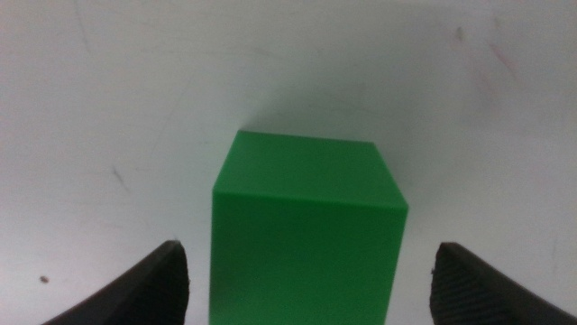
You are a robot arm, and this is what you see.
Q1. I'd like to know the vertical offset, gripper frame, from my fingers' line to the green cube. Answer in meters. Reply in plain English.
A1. 0.022 m up relative to the gripper axis.

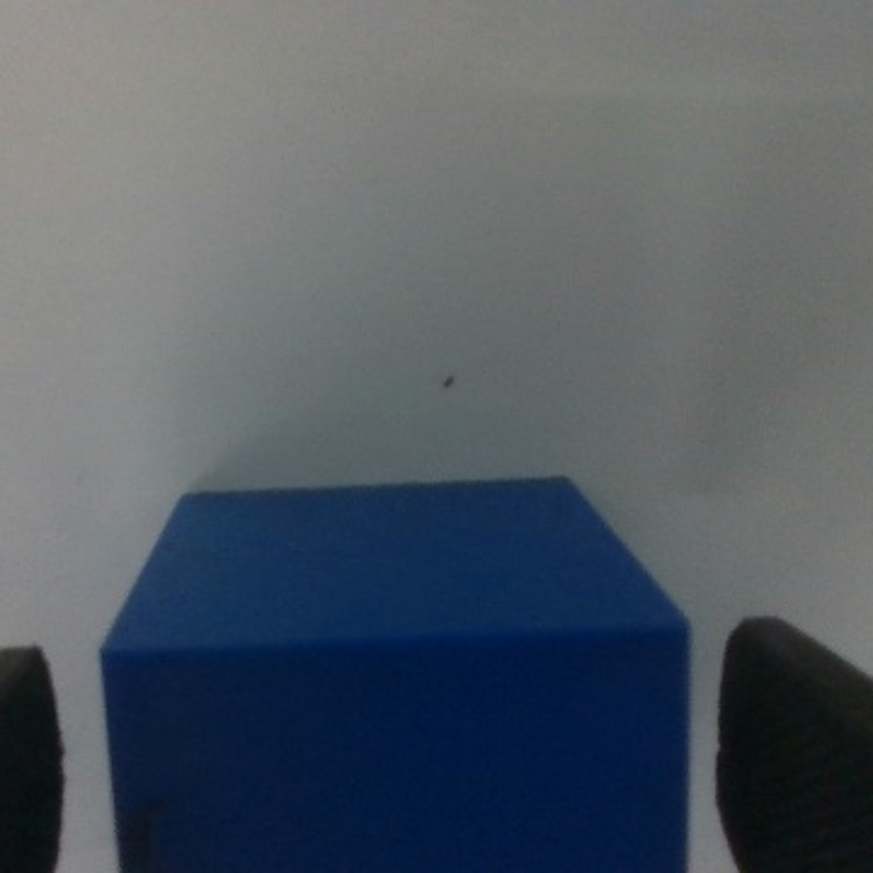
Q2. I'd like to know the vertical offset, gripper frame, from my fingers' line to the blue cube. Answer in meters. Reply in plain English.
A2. 0.018 m up relative to the gripper axis.

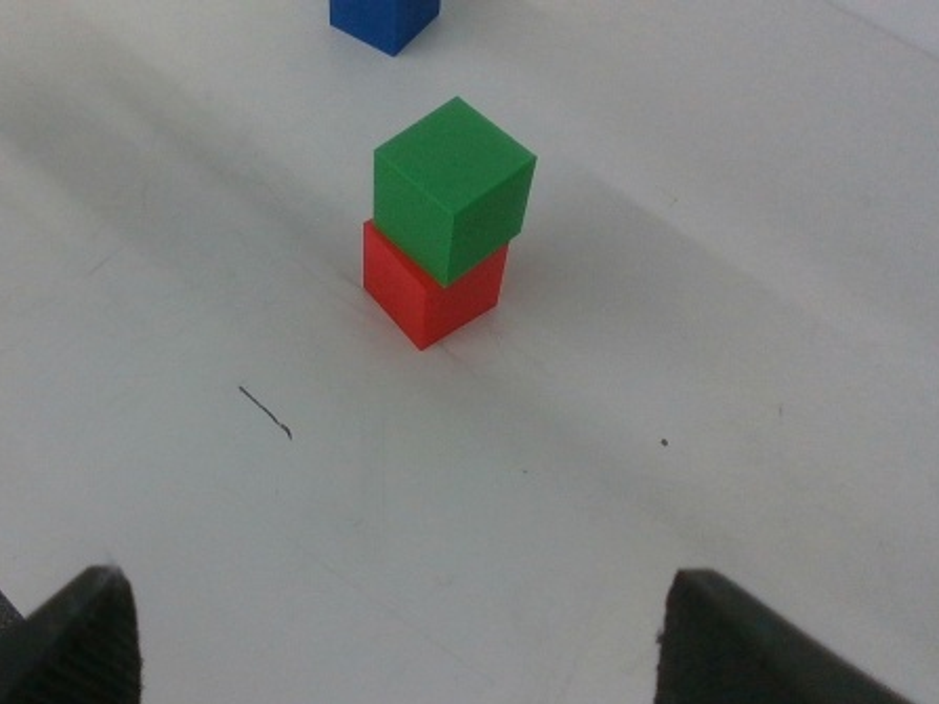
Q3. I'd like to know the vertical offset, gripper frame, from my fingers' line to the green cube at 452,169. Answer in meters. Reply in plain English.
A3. 0.014 m up relative to the gripper axis.

